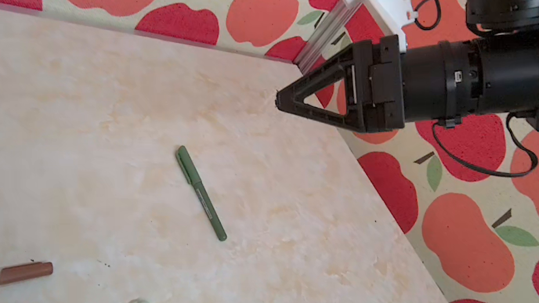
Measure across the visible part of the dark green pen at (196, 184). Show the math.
True span ≈ 13.4 cm
Endpoints: (178, 148), (224, 240)
Span in the image = √((224 − 178)² + (240 − 148)²) = 103 px
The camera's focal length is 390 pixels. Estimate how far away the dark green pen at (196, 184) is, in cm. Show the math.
Depth = focal length × true span / span in the image = 390 × 13.4 / 103 = 50.7 cm
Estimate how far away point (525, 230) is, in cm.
69.5
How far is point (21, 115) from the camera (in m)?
0.442
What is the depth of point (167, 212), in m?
0.479
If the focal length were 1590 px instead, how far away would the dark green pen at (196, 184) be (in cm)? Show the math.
Depth = focal length × true span / span in the image = 1590 × 13.4 / 103 = 206.9 cm
